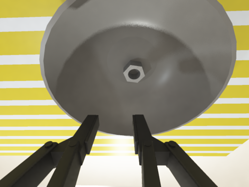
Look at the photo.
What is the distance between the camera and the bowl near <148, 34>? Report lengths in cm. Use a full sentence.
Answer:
From the look of it, the bowl near <148, 34> is 14.0 cm from the camera.
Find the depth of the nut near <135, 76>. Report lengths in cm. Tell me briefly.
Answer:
The nut near <135, 76> is at a depth of 17.3 cm.
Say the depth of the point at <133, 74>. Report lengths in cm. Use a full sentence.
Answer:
In this image, the depth of the point at <133, 74> is roughly 17.8 cm.
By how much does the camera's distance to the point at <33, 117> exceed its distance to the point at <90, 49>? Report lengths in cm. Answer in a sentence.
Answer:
The distance from the camera to the point at <33, 117> minus the distance to the point at <90, 49> comes out to 11.5 cm.
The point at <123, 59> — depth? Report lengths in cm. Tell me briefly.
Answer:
The depth at the point at <123, 59> is 16.3 cm.
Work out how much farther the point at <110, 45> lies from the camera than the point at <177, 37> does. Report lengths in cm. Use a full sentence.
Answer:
From the camera, the point at <110, 45> is more distant than the point at <177, 37> by 2.0 cm.
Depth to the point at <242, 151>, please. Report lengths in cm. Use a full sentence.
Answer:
Measured from the camera, the point at <242, 151> is 201.3 cm away.
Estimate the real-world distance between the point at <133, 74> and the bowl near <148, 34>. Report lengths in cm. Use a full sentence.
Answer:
As the crow flies, the point at <133, 74> to the bowl near <148, 34> is 5.6 cm.
